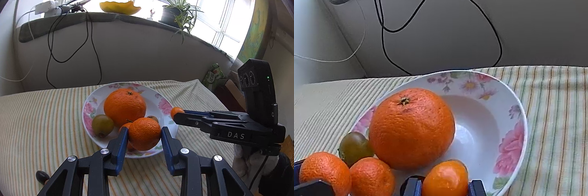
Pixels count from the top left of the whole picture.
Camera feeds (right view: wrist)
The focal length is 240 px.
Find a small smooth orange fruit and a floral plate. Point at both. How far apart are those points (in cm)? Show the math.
Small smooth orange fruit: pixel (445, 186), depth ~ 11.4 cm
Floral plate: pixel (512, 129), depth ~ 17.8 cm
Offset in the image plane ~ 5.9 cm
Depth offset = 17.8 - 11.4 = 6.4 cm
Distance = sqrt(offset in the image plane**2 + depth offset**2) = sqrt(5.9**2 + 6.4**2) = 8.7 cm
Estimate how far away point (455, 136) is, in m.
0.222
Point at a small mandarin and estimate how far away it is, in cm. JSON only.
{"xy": [373, 182], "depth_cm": 16.4}
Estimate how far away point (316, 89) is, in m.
0.456
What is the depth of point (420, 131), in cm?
17.6
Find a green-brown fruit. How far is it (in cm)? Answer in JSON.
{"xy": [355, 147], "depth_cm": 20.1}
